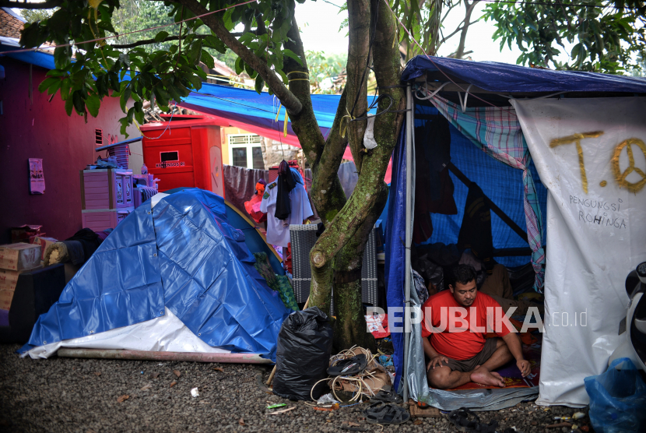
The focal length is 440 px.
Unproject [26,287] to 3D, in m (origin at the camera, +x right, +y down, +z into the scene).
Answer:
(-3.12, 0.75, 4.63)

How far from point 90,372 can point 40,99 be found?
4.49 metres

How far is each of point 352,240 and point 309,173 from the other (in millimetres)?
5277

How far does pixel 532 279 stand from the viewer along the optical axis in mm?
5066

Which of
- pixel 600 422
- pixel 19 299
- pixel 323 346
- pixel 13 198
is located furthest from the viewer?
pixel 13 198

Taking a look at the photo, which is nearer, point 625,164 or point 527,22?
point 625,164

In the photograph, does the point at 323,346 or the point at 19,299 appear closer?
the point at 323,346

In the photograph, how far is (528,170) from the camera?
3385mm

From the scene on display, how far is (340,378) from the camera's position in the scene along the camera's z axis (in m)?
3.53

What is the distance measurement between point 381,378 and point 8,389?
122 inches

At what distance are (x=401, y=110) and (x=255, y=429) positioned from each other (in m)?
2.58

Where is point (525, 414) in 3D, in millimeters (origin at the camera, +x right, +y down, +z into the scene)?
(1458, 1425, 3164)

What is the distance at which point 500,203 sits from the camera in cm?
488

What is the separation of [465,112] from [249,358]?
9.41ft

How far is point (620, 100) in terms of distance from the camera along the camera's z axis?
3.21m

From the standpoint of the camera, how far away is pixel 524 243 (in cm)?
512

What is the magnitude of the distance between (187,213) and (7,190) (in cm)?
271

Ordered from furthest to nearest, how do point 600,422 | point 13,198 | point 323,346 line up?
point 13,198
point 323,346
point 600,422

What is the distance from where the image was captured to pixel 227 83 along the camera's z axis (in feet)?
39.9

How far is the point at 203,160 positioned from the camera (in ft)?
33.7

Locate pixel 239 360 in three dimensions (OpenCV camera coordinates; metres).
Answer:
(-0.78, 1.35, 4.12)

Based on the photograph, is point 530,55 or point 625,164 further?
point 530,55

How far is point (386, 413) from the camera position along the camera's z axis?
318 cm
